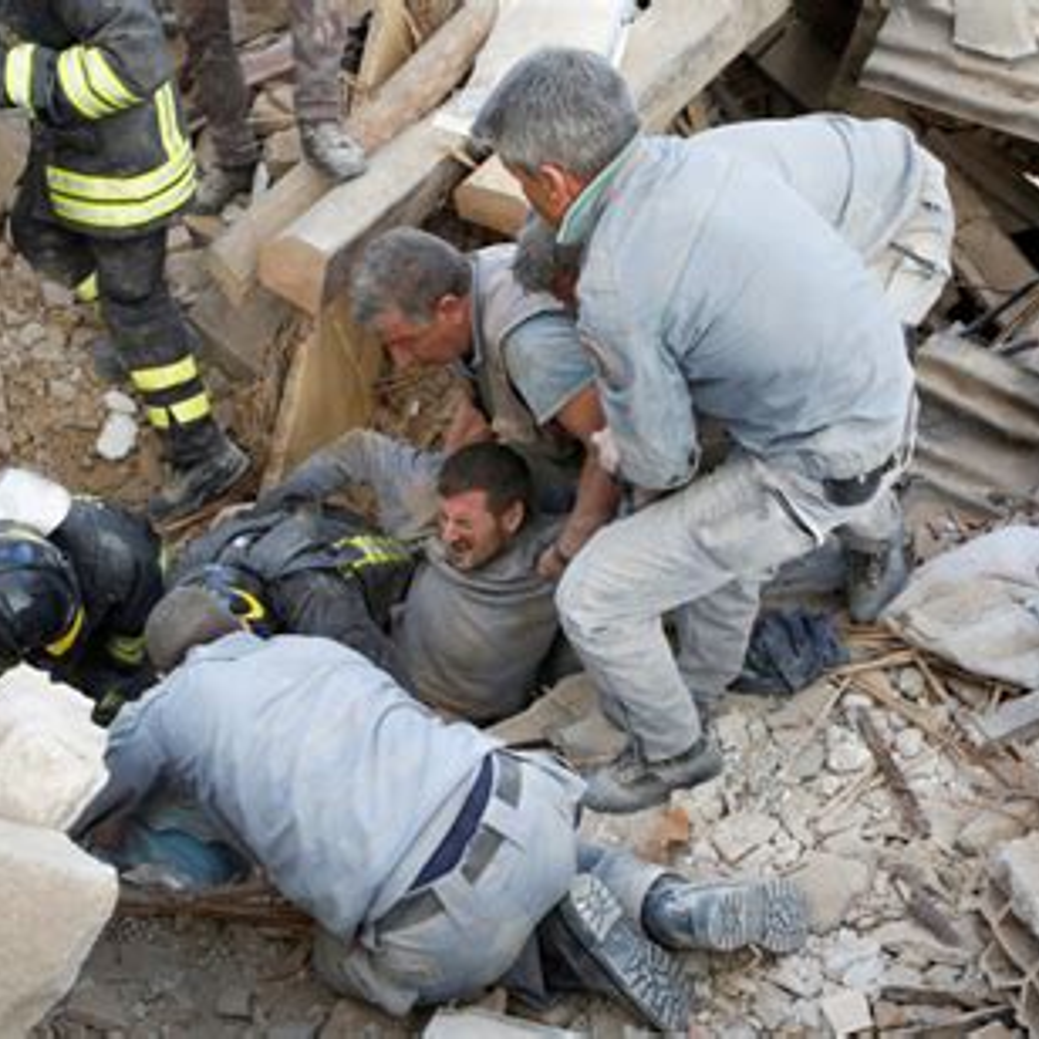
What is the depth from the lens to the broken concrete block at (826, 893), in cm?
411.3
